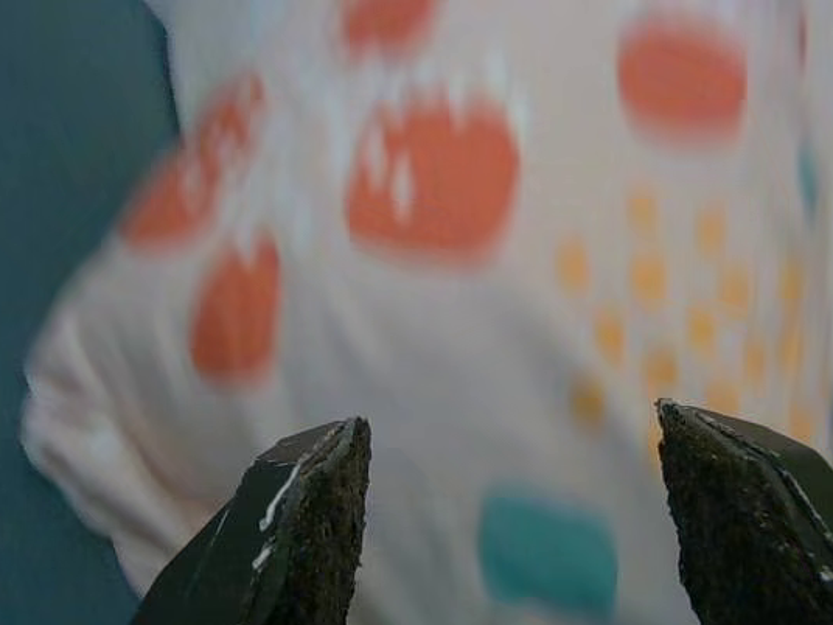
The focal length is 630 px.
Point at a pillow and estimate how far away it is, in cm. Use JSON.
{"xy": [477, 226], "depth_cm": 21.6}
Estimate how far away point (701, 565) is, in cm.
9.3
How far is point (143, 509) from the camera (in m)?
0.260
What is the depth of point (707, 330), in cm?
20.9
